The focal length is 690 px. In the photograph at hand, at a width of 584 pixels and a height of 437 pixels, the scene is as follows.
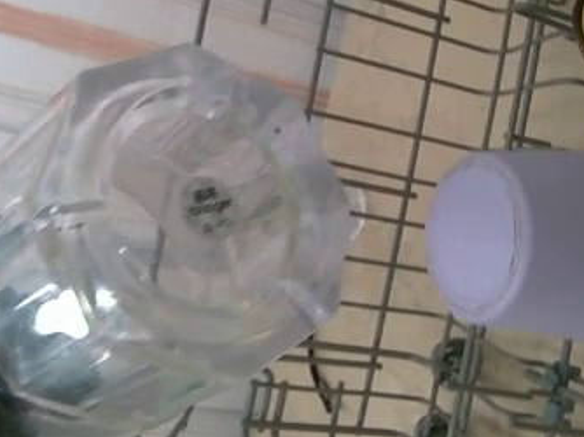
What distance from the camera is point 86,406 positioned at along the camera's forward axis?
0.14m

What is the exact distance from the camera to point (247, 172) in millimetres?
140

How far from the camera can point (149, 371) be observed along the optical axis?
0.13 m

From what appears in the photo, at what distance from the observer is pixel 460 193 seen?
0.25 meters

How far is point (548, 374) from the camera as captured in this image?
37.4 cm

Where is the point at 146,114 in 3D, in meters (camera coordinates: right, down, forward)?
(-0.028, -0.020, 0.130)

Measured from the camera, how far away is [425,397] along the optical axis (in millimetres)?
538

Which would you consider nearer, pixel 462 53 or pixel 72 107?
pixel 72 107

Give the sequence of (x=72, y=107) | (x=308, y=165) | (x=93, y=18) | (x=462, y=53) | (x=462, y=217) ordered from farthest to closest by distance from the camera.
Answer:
1. (x=93, y=18)
2. (x=462, y=53)
3. (x=462, y=217)
4. (x=308, y=165)
5. (x=72, y=107)

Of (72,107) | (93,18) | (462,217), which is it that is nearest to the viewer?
(72,107)

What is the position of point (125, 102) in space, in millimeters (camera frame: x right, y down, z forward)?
(-32, -22, 128)

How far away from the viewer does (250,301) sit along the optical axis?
137 millimetres

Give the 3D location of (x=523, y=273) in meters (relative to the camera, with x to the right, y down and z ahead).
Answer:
(0.073, 0.017, 0.223)

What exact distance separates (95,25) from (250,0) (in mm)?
189

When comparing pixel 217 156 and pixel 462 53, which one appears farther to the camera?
pixel 462 53

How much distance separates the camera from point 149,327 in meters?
0.13

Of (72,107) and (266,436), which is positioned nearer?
(72,107)

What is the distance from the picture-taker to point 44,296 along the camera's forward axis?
0.414 ft

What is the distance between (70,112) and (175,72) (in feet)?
0.07

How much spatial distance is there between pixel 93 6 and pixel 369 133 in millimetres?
349

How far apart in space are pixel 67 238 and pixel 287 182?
0.151 feet

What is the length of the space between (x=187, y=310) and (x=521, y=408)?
362mm

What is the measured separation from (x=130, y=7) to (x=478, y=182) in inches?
24.97
